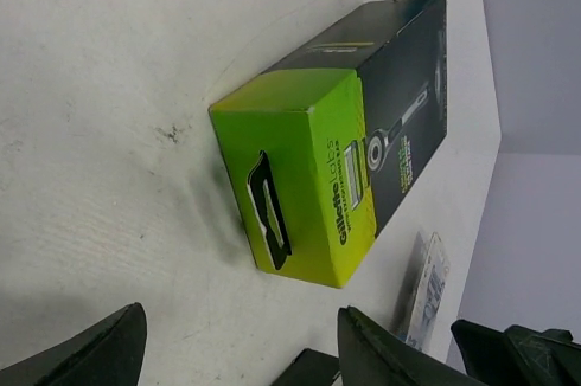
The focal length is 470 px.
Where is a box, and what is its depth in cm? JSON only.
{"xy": [327, 139], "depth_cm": 20.2}
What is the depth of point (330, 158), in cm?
20.8
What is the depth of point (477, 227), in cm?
78.7
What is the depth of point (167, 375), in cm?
22.3
